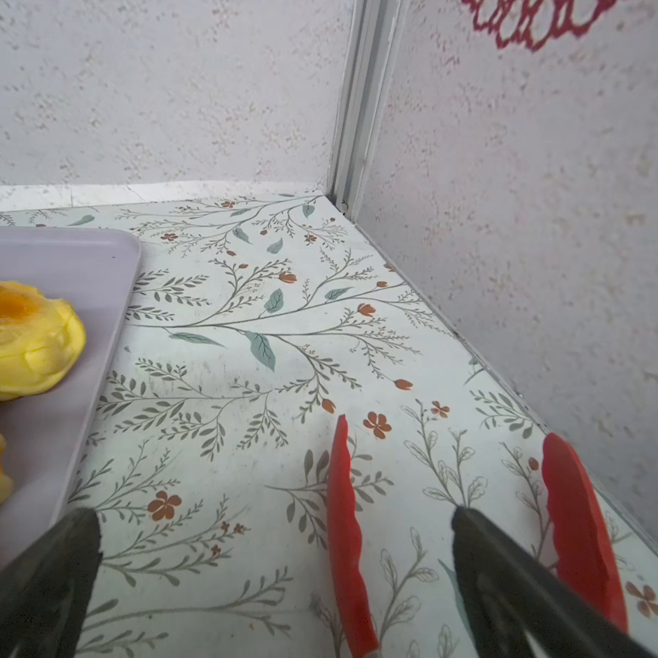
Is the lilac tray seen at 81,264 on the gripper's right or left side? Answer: Left.
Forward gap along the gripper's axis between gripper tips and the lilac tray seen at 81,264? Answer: 24.0 centimetres.
